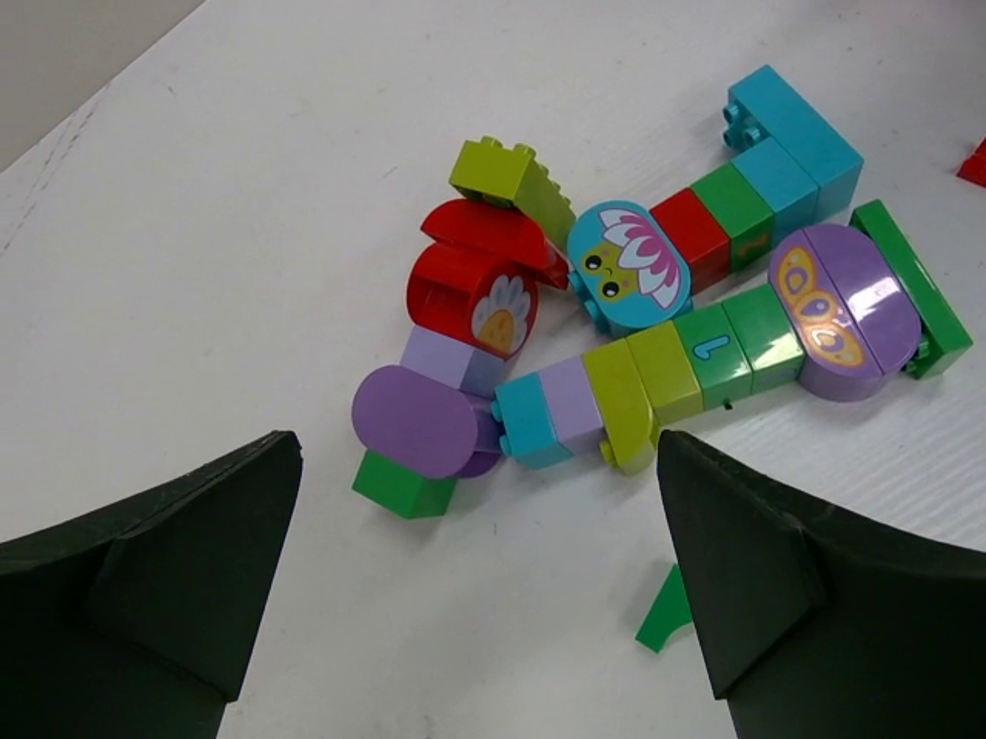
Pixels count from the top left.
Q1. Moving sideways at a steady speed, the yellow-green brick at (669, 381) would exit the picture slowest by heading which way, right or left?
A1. left

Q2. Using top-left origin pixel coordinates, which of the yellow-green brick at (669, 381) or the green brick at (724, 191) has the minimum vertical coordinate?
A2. the green brick

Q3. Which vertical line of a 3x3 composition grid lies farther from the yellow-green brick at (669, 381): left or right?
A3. left

